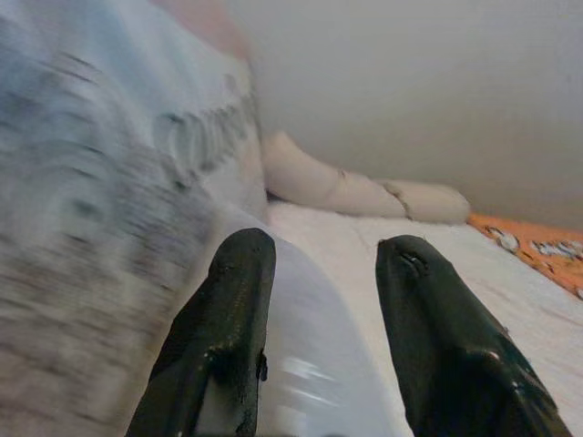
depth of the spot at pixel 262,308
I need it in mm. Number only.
75

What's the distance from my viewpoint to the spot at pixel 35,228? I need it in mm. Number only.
145

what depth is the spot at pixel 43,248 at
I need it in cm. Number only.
14.9

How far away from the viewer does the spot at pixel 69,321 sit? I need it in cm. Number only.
16.2

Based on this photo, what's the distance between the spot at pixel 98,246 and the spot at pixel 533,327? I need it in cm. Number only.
80.3

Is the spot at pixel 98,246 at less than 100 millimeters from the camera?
Nope

